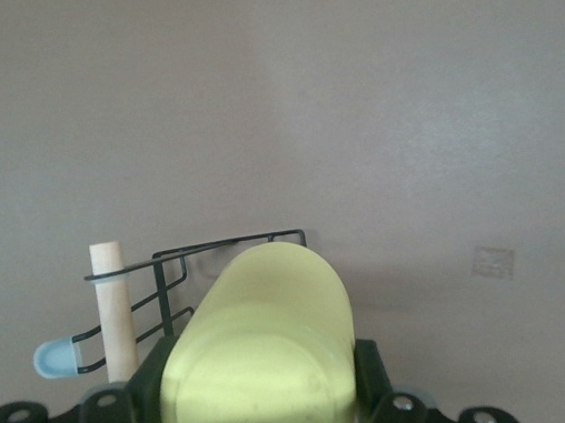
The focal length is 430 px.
Query: Does pixel (52, 51) fall at a range of less than 20 cm from the camera? Yes or no?
Result: No.
Query: Does pixel (459, 332) fall at a range of less than 20 cm from the camera? Yes or no?
Result: No.
Query: Does pixel (144, 304) fall at a range of less than 70 cm from the camera? Yes or no?
Result: Yes.
